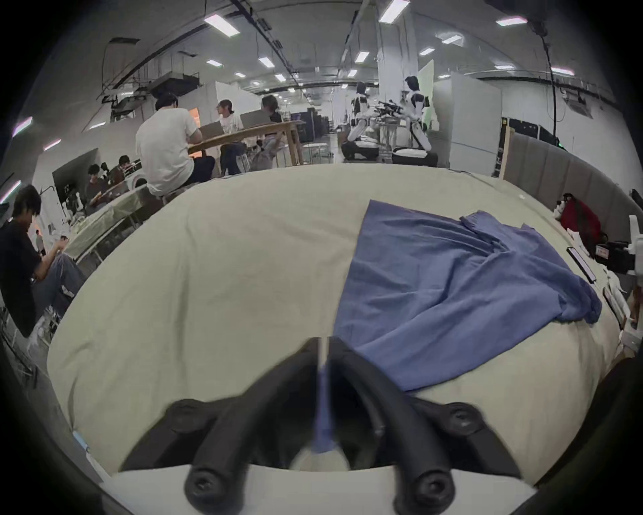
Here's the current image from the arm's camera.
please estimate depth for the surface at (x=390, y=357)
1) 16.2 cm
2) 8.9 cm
1
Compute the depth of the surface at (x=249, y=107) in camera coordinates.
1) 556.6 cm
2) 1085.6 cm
1
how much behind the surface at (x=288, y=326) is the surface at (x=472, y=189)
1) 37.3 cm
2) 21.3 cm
1
